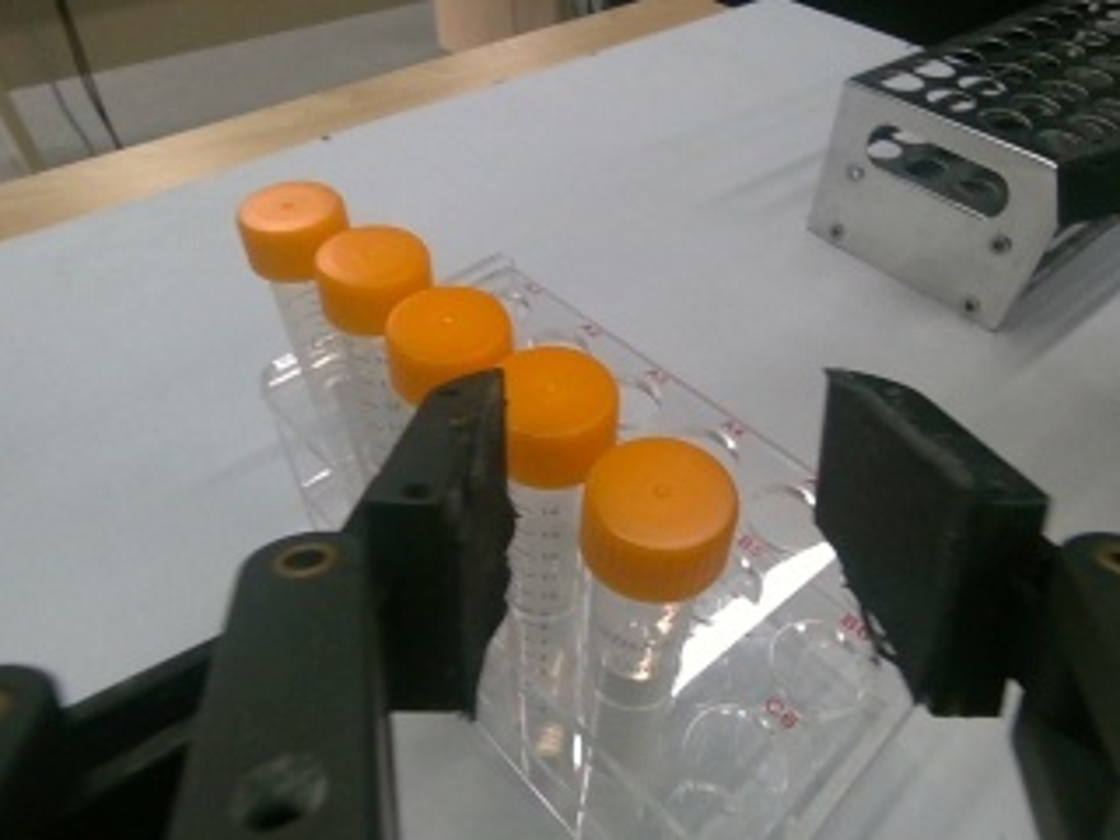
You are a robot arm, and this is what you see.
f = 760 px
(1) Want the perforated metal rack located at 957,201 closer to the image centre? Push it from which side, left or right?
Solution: Right.
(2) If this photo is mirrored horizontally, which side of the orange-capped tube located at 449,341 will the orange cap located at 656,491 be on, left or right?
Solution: Left.
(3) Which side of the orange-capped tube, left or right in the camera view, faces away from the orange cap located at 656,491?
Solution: Left.
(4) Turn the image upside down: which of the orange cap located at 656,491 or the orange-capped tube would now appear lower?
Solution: The orange-capped tube.
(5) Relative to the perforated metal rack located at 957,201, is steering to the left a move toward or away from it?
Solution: Away from.
